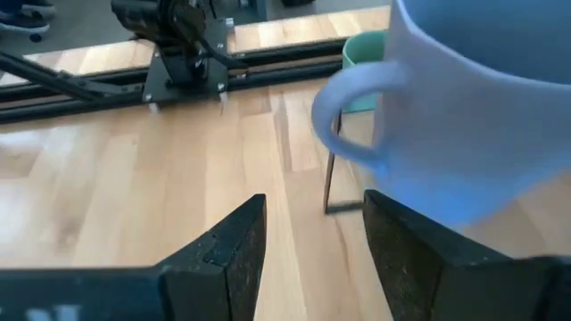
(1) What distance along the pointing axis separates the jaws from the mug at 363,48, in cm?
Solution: It's 28.1 cm.
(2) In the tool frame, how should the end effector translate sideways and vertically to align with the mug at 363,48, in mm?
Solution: The gripper should go 83 mm to the right and 59 mm up.
